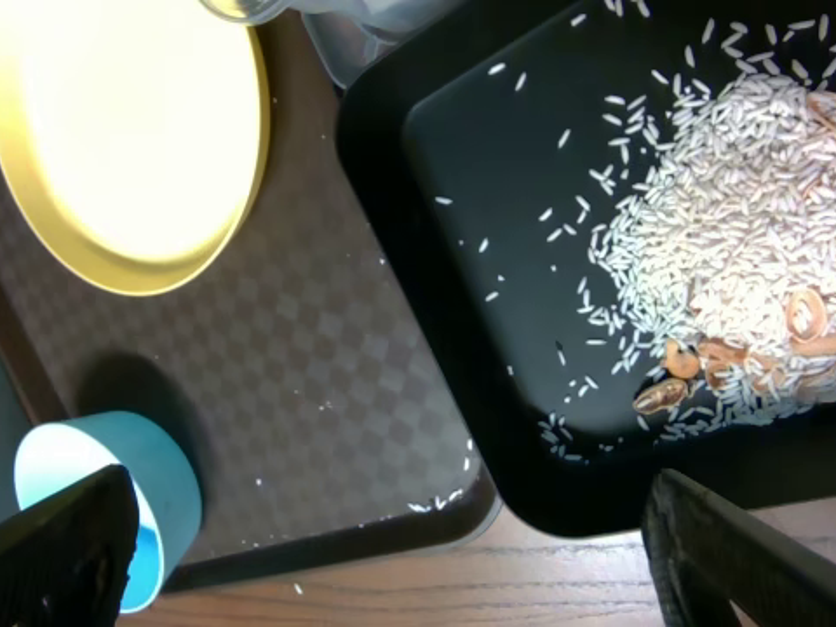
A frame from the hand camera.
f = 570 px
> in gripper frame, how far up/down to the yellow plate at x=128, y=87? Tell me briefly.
Shift 6 cm up.
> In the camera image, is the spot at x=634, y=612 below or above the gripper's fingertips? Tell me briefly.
In the camera image, the spot at x=634, y=612 is below the gripper's fingertips.
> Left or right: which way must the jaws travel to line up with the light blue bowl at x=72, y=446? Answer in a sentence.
To center on the light blue bowl at x=72, y=446, the arm must translate left.
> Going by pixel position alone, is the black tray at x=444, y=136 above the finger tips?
Yes.
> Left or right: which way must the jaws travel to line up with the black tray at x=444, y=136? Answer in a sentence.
To center on the black tray at x=444, y=136, the arm must translate right.
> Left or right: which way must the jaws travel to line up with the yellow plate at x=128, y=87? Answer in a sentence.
To center on the yellow plate at x=128, y=87, the arm must translate left.
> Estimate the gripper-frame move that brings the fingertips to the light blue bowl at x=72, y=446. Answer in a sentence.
It's 18 cm to the left, 13 cm down and 18 cm forward.
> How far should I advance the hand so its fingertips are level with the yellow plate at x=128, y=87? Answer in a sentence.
The forward offset of the yellow plate at x=128, y=87 from the gripper's fingertips along the gripper's pointing direction is 24 cm.
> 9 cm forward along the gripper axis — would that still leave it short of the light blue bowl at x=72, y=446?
Yes
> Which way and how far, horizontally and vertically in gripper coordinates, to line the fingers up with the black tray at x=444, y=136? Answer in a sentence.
The gripper should go 2 cm to the right and 4 cm up.
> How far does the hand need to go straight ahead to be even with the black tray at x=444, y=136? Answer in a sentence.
Along the tool axis, the black tray at x=444, y=136 sits beyond the tool tip by 17 cm.
